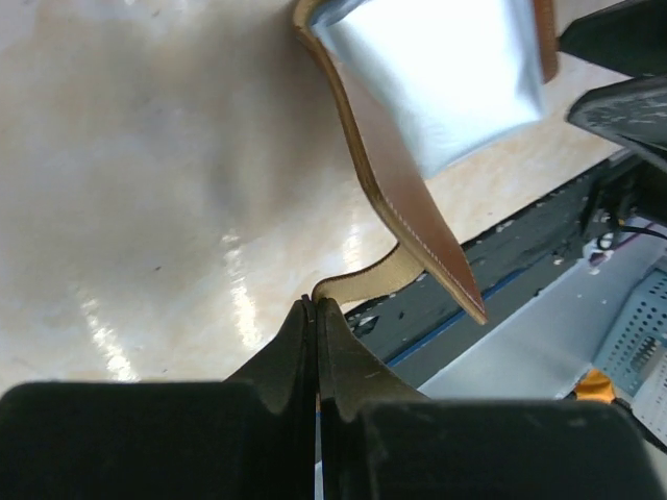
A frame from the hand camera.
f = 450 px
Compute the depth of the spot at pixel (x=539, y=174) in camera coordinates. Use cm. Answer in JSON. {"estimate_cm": 30.8}
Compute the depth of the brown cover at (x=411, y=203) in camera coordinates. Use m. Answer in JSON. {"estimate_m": 0.131}
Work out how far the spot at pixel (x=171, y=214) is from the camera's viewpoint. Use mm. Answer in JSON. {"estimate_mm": 143}
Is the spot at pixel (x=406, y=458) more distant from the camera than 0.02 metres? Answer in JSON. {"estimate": true}
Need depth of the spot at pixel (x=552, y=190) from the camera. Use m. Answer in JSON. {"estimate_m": 0.336}
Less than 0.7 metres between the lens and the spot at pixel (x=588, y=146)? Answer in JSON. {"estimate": true}
